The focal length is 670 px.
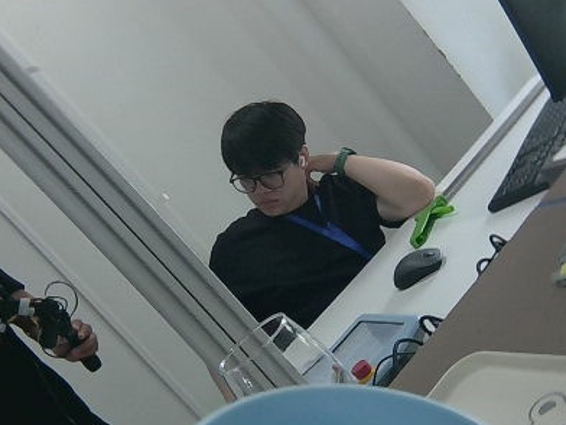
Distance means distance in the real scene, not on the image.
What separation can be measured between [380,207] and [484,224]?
15.79 inches

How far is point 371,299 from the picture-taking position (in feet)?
4.259

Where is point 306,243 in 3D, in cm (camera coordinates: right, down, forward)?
(5.7, 7.4, 159.1)

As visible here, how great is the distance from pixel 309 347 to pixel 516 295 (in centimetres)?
31.8

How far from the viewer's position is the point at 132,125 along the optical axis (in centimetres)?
260.3

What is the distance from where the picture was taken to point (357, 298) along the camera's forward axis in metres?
1.362

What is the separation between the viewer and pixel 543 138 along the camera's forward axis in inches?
49.83

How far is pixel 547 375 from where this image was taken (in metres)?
0.541

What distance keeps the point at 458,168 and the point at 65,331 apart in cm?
92.7

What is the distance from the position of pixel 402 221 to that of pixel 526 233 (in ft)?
2.511

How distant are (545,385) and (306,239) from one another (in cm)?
107.5

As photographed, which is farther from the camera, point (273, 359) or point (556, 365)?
point (556, 365)

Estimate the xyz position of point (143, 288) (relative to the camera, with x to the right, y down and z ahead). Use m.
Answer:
(-0.130, 0.071, 0.627)

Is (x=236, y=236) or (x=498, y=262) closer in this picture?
(x=498, y=262)

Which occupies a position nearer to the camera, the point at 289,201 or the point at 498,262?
the point at 498,262

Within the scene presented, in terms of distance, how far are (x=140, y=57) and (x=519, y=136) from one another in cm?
166.2

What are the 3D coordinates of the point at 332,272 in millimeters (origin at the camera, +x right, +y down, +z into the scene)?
(115, 139, 1547)

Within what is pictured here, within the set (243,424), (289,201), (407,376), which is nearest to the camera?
(243,424)

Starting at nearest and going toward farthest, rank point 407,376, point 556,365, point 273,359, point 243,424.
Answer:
point 243,424
point 273,359
point 556,365
point 407,376

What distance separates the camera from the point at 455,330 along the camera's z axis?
2.365 feet

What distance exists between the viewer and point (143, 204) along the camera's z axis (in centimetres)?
63.3

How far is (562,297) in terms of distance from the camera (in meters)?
0.625

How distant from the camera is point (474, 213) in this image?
4.191 feet
